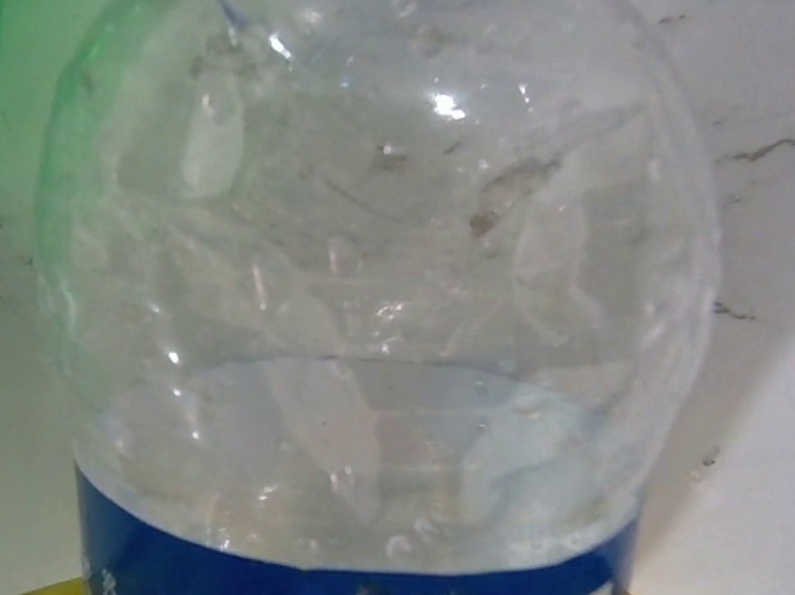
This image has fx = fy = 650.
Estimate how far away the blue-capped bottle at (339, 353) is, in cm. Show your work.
Actual size ≈ 9.5 cm
Edge pixels: (58, 353), (702, 353)
Size in pixels = 702 - 58 = 644 px
Depth = focal length * actual size / size in pixels = 650 * 9.5 / 644 = 9.6 cm
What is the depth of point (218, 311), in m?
0.091
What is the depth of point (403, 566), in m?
0.051
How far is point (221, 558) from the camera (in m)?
0.051
